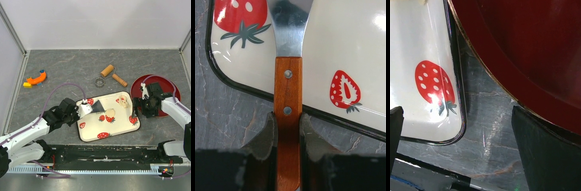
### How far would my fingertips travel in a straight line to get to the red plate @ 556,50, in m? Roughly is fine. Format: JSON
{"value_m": 0.09}

